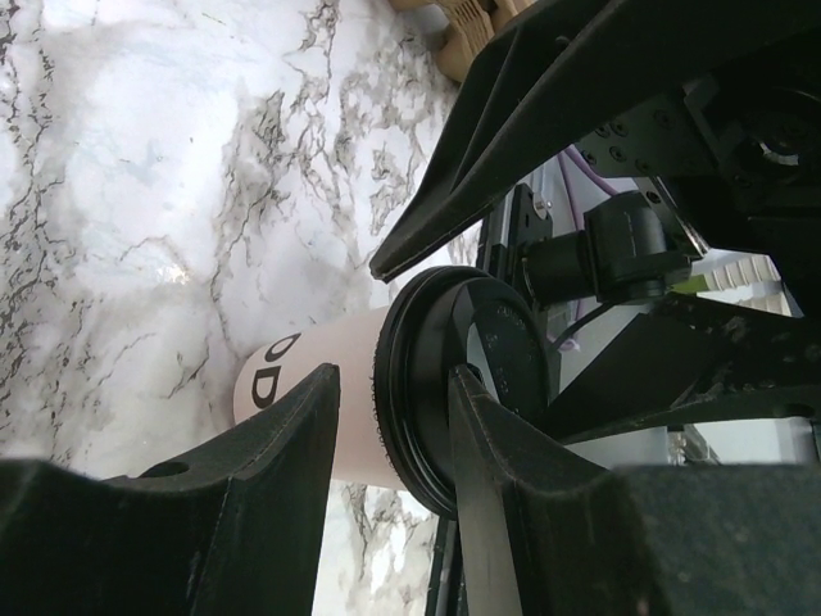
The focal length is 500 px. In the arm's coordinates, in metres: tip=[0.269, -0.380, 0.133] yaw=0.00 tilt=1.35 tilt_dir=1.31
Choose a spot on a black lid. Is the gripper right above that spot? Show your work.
Black lid: at (454, 317)
Where the gripper would land: (201, 416)
Error right in the image ≈ 0.019 m
Error up in the image ≈ 0.022 m
Image right, in the arm's axes = (cos(yaw), sin(yaw)) = (cos(0.00), sin(0.00)) = (1.000, 0.000)
Image up, in the arm's axes = (-sin(yaw), cos(yaw)) = (0.000, 1.000)
Move = error right × image right + error up × image up = 0.019 × (1.000, 0.000) + 0.022 × (0.000, 1.000) = (0.019, 0.022) m
New position = tip + move = (0.269, -0.380) + (0.019, 0.022) = (0.288, -0.358) m
Distance to move = √(0.019² + 0.022²) = 0.029 m
Lined up (within 0.02 m)? 0.029 ≥ 0.02, so no
